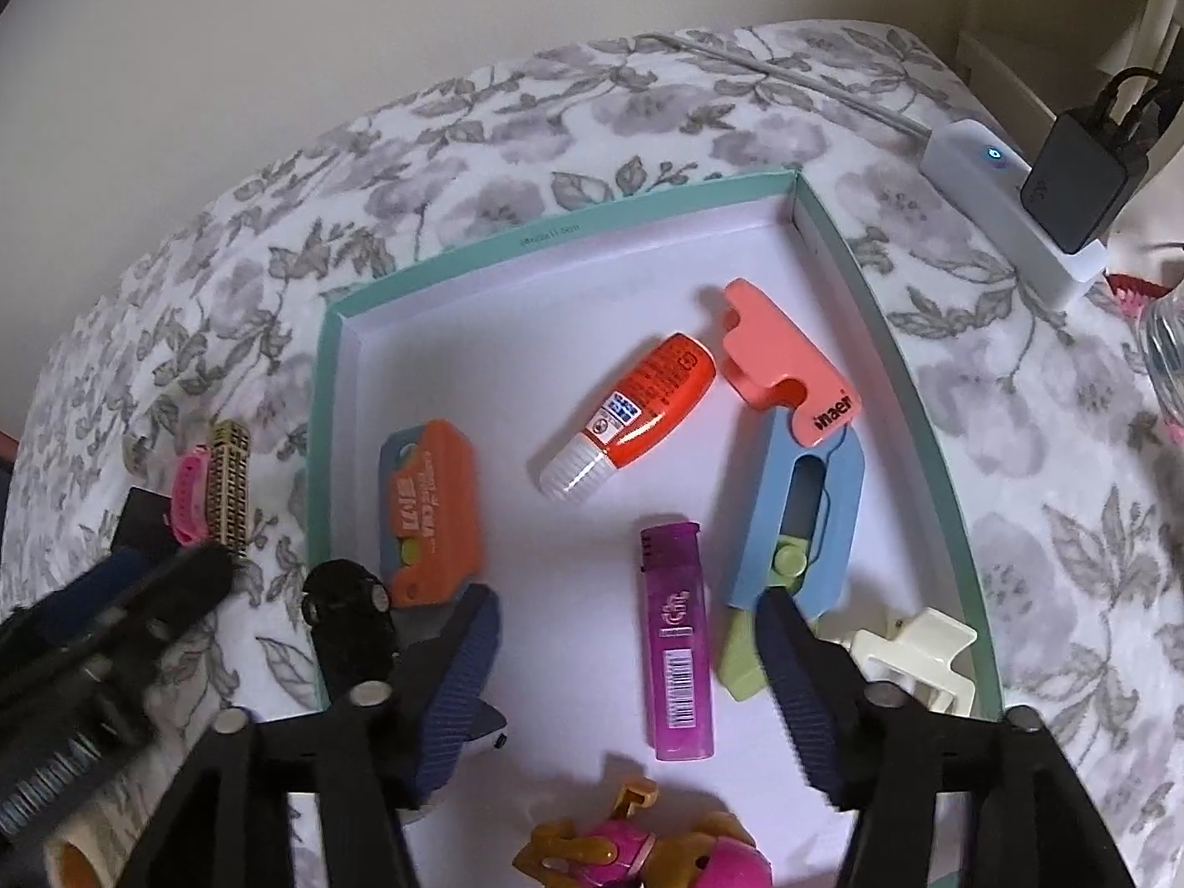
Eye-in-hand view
### the purple lighter broader than 2 inches
nope

